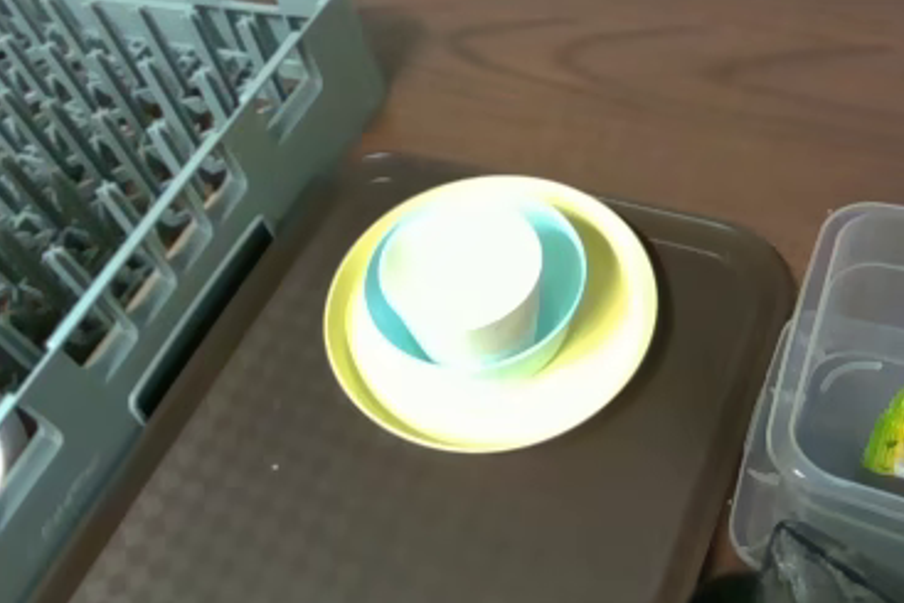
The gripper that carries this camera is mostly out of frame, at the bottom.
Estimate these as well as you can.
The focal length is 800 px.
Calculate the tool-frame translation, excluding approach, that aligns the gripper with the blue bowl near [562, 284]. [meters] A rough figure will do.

0.10 meters to the right / 0.09 meters down.

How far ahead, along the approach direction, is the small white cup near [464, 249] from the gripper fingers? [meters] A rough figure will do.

0.28 meters.

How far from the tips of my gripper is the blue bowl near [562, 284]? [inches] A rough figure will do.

13 inches.

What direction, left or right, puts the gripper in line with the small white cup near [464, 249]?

Right.

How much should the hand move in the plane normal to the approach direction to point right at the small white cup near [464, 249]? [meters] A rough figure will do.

0.05 meters to the right / 0.07 meters down.

